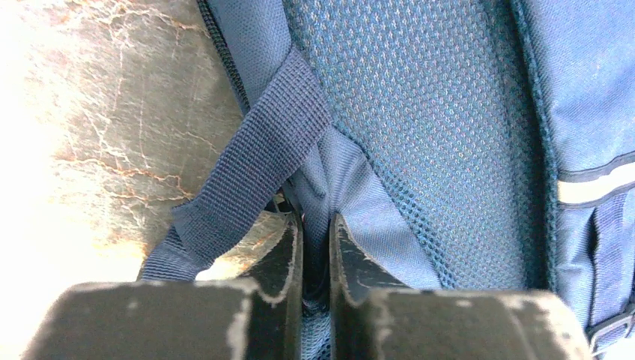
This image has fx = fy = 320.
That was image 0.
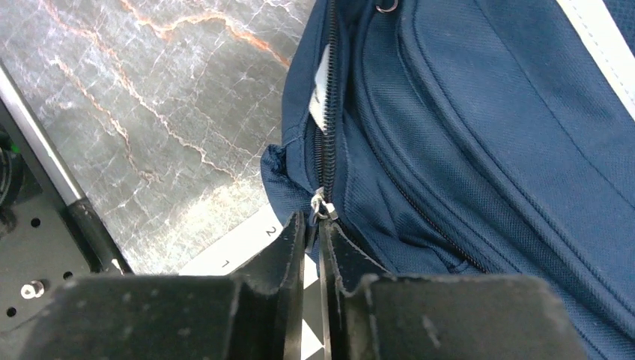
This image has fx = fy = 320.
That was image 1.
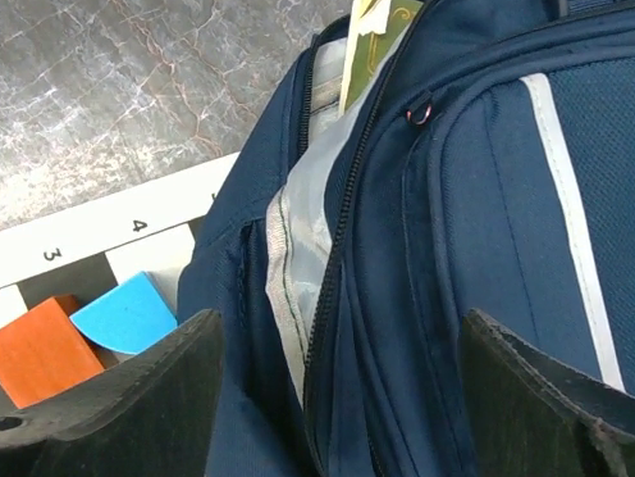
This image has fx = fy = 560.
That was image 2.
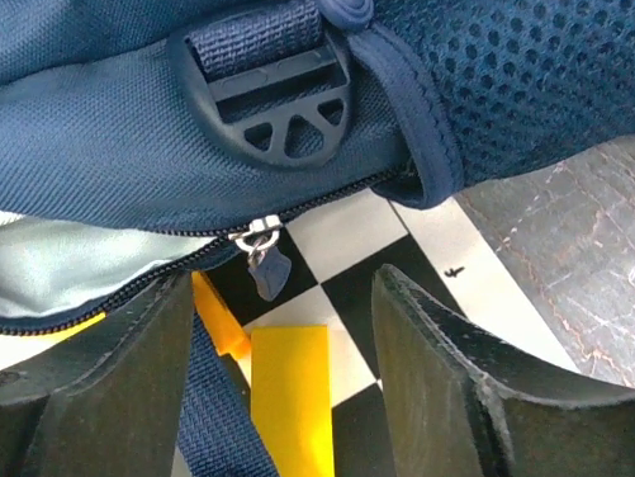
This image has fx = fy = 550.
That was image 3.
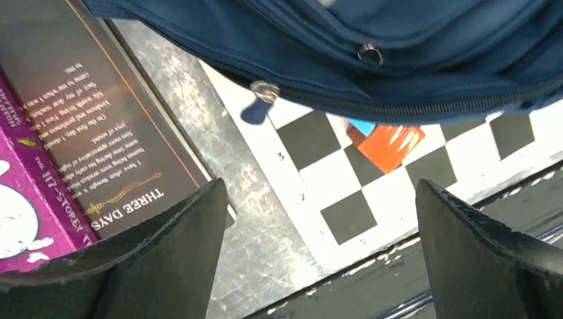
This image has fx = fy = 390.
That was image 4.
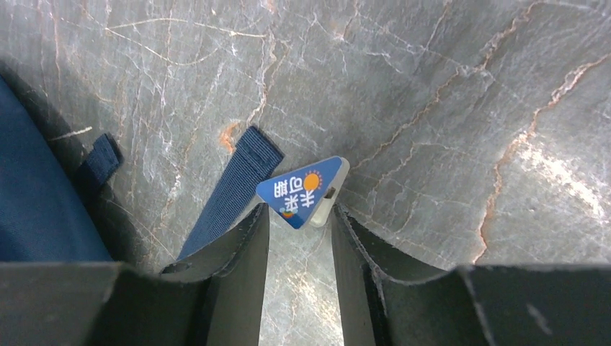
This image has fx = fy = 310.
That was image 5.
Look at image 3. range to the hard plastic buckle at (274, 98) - 10 centimeters.
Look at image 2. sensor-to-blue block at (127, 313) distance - 21 centimeters.
